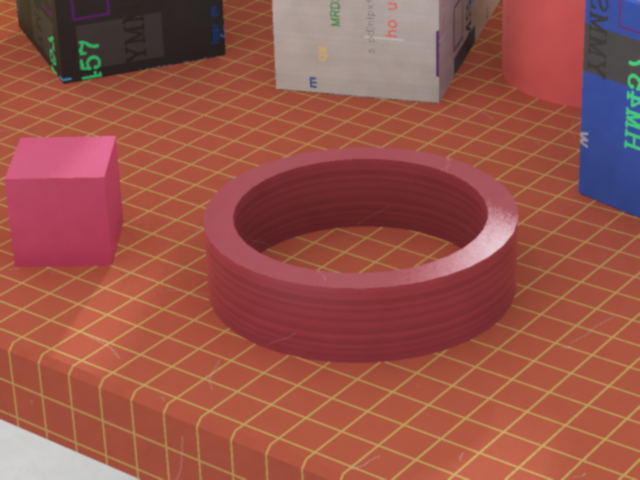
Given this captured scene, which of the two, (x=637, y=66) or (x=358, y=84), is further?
(x=358, y=84)

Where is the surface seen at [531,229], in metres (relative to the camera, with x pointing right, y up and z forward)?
(0.067, 0.003, 0.591)

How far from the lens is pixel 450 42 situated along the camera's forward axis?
0.691m

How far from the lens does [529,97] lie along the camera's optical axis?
686 millimetres

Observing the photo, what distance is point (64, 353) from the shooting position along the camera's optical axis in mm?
531

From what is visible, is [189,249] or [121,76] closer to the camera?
[189,249]

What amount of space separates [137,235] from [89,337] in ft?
0.213

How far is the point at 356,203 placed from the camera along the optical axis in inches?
23.34

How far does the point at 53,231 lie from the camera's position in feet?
1.879

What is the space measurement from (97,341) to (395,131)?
0.557ft

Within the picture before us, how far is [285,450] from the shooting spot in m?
0.484

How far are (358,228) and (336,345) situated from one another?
8.3 cm

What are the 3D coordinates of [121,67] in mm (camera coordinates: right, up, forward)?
(-77, 67, 717)

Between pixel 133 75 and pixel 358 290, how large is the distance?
0.772ft

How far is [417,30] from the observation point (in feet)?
2.203

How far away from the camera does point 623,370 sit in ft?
1.686

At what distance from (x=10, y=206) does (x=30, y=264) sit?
0.021 metres

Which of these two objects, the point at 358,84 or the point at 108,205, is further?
the point at 358,84

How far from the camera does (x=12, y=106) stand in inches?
27.30

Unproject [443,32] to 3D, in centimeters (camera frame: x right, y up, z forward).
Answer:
(4.5, 7.6, 67.7)

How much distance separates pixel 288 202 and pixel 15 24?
0.233 m
